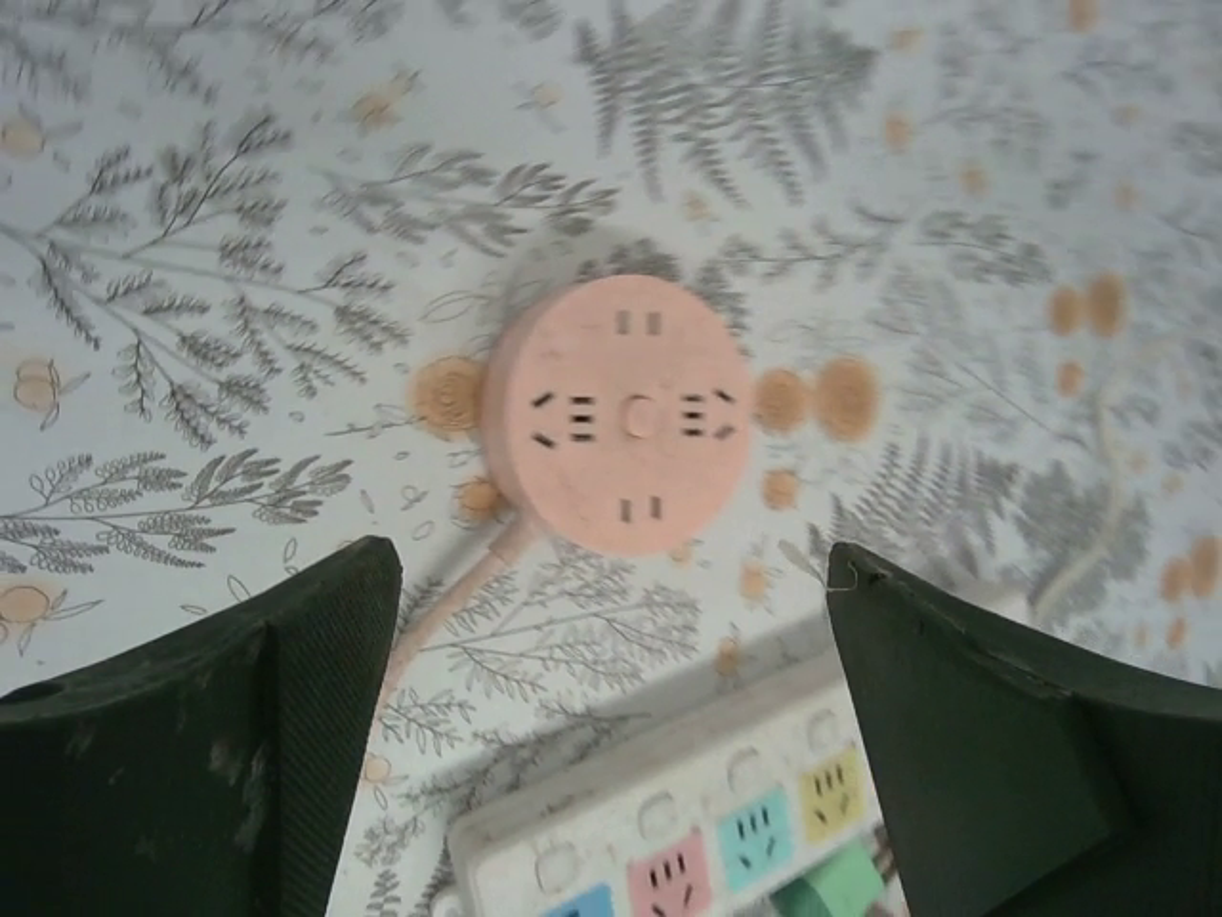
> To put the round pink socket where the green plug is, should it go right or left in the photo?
right
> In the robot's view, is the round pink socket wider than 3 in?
yes
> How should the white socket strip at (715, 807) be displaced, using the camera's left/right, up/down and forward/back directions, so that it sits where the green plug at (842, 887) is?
2.5 in to the right, 2.2 in down, 1.6 in forward
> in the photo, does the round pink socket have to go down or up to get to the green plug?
down
